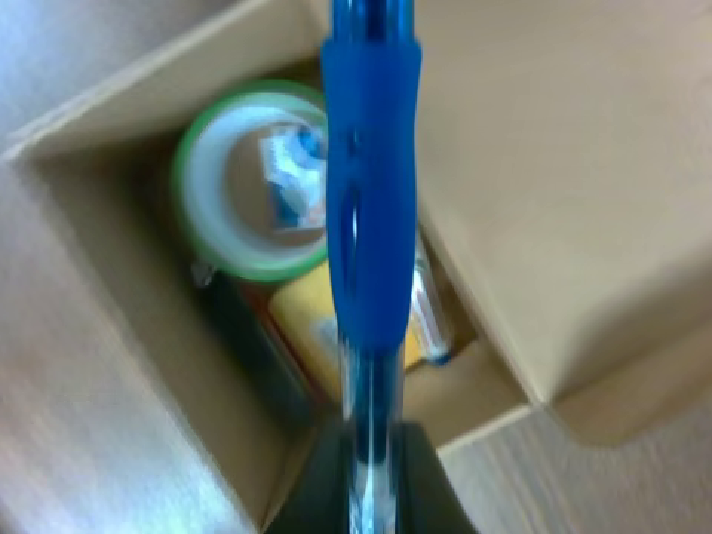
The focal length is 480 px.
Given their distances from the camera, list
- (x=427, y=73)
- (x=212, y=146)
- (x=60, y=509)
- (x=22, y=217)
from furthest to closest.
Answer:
1. (x=60, y=509)
2. (x=22, y=217)
3. (x=212, y=146)
4. (x=427, y=73)

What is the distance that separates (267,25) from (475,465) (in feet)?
0.896

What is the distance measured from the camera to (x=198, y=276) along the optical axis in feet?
0.871

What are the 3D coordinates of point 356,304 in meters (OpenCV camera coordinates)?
(0.000, 0.006, 0.071)

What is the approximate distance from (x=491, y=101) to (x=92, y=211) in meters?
0.174

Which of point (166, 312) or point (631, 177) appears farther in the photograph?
point (166, 312)

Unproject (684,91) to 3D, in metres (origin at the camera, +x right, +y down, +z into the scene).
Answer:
(0.124, -0.066, 0.174)

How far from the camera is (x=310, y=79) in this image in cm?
26.2

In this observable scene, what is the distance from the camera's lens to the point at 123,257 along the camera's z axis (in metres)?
0.220

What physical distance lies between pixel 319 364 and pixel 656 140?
0.202m

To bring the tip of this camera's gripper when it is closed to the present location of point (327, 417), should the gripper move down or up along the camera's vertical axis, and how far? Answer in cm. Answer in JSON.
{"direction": "down", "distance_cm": 5.6}

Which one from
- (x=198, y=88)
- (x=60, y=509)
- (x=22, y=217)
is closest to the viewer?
(x=198, y=88)

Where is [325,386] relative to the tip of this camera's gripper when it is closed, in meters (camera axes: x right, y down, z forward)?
(-0.021, 0.036, 0.192)

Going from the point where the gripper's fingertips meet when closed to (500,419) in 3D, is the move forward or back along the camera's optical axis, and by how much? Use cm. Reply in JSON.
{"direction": "forward", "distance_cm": 10.1}

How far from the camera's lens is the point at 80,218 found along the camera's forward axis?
0.669 ft

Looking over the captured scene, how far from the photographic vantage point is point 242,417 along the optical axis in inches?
9.57

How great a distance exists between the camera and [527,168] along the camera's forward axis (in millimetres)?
180

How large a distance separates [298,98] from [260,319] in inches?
4.92

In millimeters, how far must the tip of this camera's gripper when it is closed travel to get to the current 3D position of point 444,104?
129

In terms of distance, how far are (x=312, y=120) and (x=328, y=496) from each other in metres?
0.222

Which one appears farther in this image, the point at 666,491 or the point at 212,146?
the point at 666,491

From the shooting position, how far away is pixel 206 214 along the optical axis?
0.245m

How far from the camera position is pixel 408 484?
0.068m

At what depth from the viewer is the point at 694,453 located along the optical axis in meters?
0.295

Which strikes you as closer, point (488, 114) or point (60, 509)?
point (488, 114)

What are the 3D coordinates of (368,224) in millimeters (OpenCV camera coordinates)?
(2, -6, 66)

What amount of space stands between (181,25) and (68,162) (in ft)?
0.362
